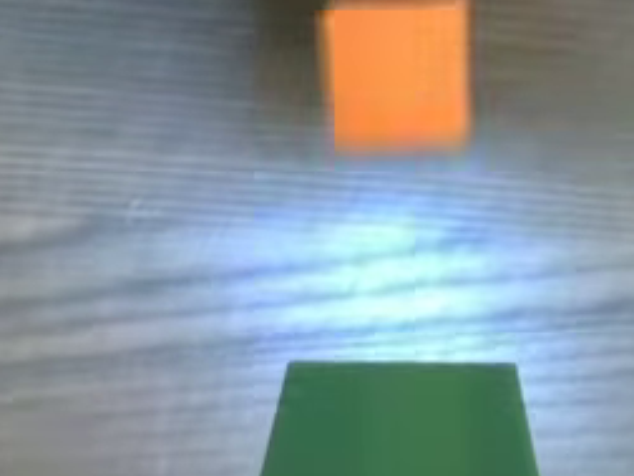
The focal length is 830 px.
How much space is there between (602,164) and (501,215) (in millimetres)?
32

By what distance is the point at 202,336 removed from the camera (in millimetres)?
257

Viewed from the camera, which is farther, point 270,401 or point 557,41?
point 270,401

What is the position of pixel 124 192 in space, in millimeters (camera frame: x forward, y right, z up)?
(247, -54, 12)

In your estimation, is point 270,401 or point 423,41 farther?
point 270,401

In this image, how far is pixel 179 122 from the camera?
240 millimetres

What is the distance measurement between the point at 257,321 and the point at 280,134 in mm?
57

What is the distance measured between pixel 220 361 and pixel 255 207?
0.166 feet

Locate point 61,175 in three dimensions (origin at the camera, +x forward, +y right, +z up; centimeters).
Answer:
(24.7, -7.2, 1.7)

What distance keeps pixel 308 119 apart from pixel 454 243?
55 millimetres

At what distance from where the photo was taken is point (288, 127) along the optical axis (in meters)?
0.238

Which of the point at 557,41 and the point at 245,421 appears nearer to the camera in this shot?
the point at 557,41

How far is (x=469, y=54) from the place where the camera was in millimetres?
227

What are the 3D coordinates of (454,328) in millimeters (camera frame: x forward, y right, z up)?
(249, 43, -28)

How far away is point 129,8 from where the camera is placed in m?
0.234

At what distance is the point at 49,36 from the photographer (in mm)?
237

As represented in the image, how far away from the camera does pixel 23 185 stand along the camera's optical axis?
249 millimetres

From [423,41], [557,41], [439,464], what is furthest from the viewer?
[557,41]

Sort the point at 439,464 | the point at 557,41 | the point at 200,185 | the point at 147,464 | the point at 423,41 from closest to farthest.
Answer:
the point at 439,464
the point at 423,41
the point at 557,41
the point at 200,185
the point at 147,464

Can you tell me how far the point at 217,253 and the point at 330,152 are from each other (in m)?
0.045

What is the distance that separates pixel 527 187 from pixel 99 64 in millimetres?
124

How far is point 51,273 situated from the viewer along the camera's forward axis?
256 millimetres

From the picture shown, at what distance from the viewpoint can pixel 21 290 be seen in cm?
25.8
